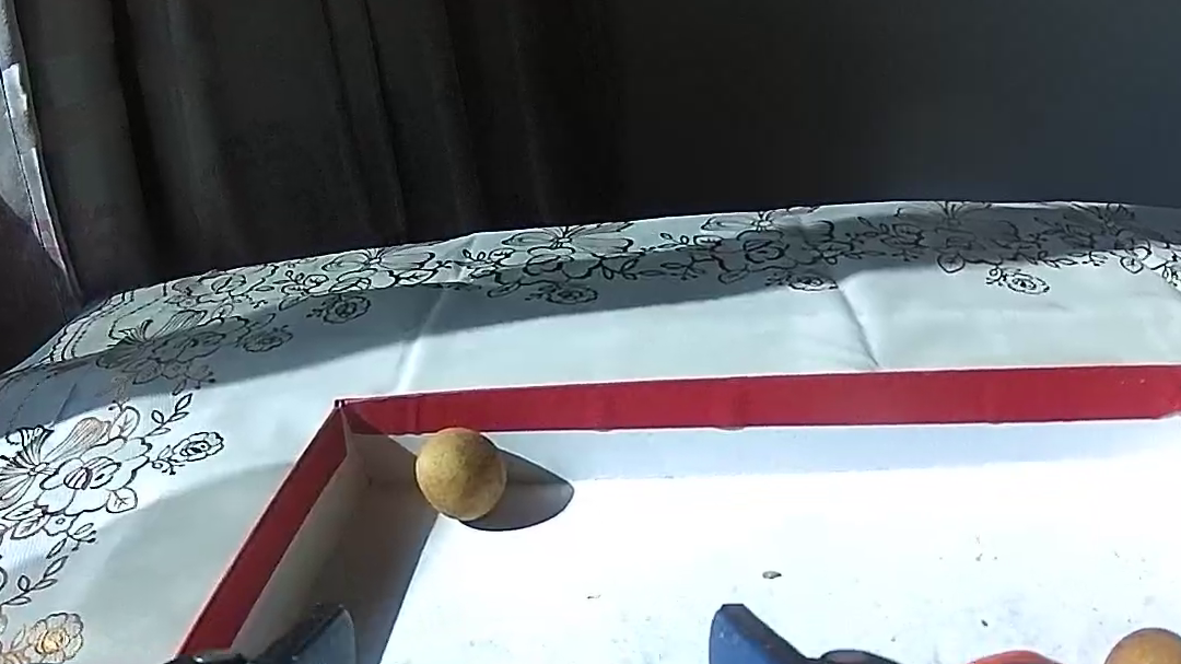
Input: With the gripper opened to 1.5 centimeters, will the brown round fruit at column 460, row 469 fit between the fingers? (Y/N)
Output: N
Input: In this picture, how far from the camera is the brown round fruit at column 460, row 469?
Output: roughly 25 centimeters
